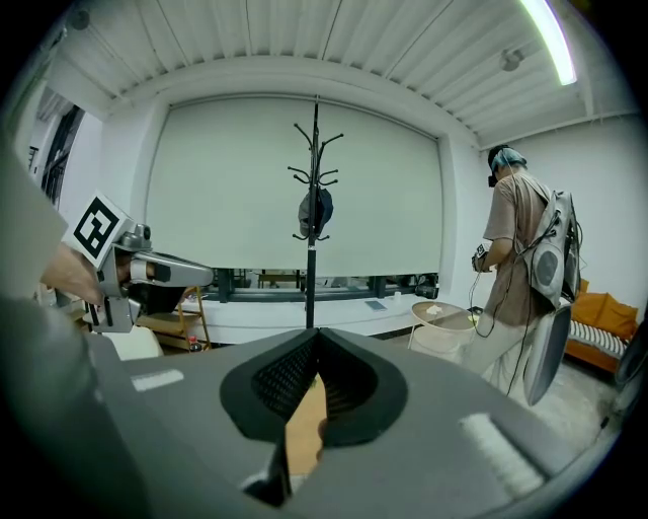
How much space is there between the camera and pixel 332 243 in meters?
1.410

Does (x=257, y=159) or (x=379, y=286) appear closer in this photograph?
(x=257, y=159)

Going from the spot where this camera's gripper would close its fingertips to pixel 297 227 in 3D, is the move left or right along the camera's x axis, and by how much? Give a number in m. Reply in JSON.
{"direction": "left", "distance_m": 0.210}

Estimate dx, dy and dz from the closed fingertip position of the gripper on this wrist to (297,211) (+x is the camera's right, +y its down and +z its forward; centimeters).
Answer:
(-21.0, -40.6, 122.4)

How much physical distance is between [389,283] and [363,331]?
869 millimetres

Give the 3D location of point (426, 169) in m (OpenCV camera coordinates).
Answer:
(1.338, -1.034, 1.593)

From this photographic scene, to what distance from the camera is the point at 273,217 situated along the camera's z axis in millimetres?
1293

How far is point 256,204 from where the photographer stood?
1251 mm

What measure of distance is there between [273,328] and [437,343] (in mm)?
1423

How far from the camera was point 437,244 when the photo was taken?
170.1cm

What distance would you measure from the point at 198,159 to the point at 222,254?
0.949 meters

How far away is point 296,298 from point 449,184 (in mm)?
2337

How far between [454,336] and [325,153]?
2133mm

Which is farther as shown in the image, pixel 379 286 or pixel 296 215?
pixel 379 286

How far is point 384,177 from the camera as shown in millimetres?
1470

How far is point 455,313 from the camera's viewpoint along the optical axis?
103.8 centimetres

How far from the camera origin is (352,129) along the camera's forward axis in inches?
53.53

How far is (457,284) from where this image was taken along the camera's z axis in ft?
5.184

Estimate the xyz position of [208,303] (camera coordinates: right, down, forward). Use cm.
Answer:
(-108.7, 50.4, 123.1)

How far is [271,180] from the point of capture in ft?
4.132

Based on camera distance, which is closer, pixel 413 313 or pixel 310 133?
pixel 413 313

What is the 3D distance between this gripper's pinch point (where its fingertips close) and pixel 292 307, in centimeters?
139.8

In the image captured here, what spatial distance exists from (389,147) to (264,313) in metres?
2.147

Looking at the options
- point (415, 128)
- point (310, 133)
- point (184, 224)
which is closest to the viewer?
point (184, 224)

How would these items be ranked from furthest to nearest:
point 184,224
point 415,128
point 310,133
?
point 415,128
point 310,133
point 184,224

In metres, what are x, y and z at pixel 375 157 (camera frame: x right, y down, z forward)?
(0.568, -0.990, 1.432)

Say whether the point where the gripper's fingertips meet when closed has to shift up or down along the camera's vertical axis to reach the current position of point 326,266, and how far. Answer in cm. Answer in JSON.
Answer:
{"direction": "down", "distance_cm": 8.6}
